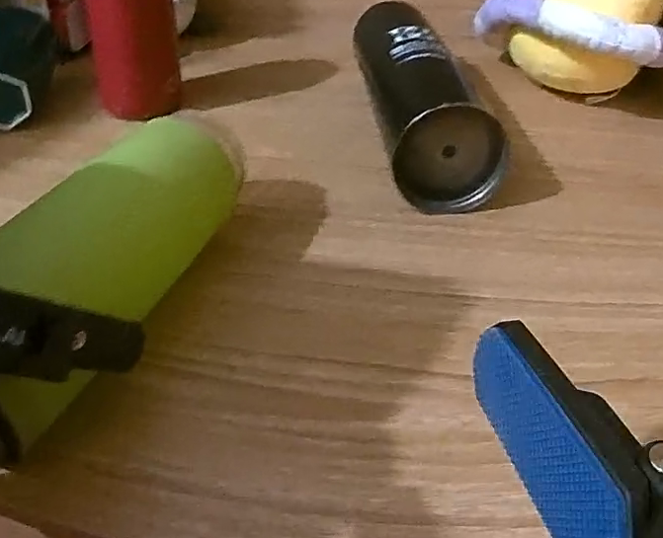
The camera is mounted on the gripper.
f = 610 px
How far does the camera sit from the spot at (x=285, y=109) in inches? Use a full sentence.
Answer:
Along the camera's viewing axis, the spot at (x=285, y=109) is 16.4 in out.
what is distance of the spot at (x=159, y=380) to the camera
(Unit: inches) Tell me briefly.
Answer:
The depth of the spot at (x=159, y=380) is 8.9 in.
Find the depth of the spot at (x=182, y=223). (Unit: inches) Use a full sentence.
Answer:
The photo places the spot at (x=182, y=223) at a depth of 9.3 in.
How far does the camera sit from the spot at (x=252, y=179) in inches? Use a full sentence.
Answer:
Along the camera's viewing axis, the spot at (x=252, y=179) is 13.5 in out.
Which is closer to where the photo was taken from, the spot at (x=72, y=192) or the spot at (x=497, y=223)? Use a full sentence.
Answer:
From the camera's viewpoint, the closer of the spot at (x=72, y=192) and the spot at (x=497, y=223) is the spot at (x=72, y=192).
